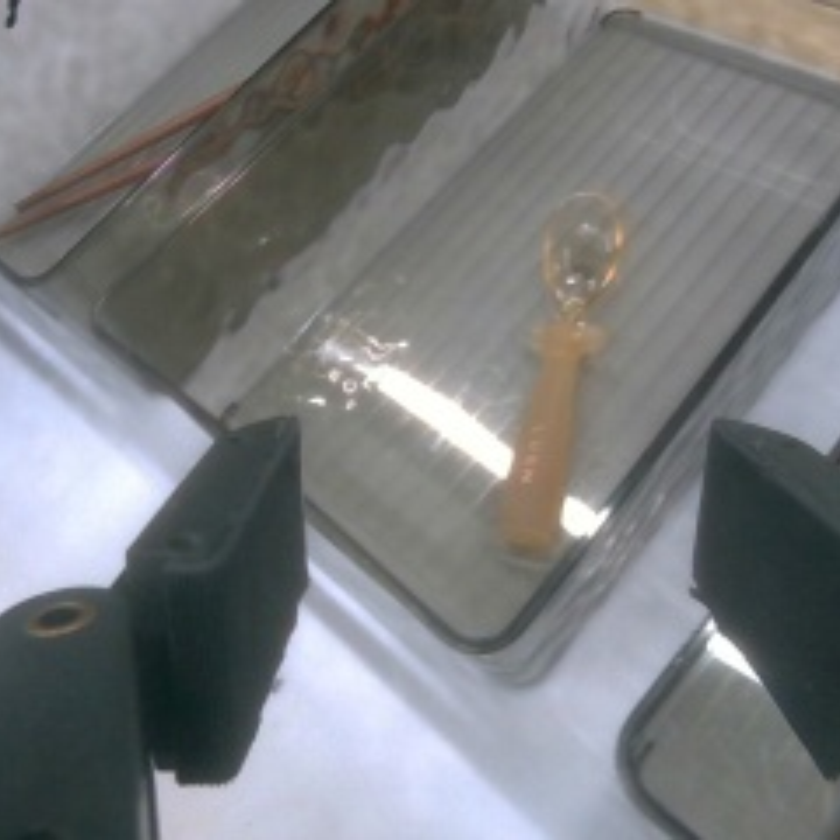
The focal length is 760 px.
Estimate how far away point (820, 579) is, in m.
0.07
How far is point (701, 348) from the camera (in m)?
0.26
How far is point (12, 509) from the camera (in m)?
0.29
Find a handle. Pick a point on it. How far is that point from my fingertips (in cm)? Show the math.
Where the fingertips would meet: pixel (493, 464), depth ~ 11.2 cm
Handle: pixel (572, 341), depth ~ 25.8 cm
Forward = object depth - fingertip depth = 25.8 - 11.2 = 14.6 cm
Right of the fingertips ~ 3.8 cm
Down from the fingertips ~ -3.3 cm
Total distance = sqrt(forward**2 + right**2 + down**2) = sqrt(14.6**2 + 3.8**2 + (-3.3)**2) = 15.4 cm
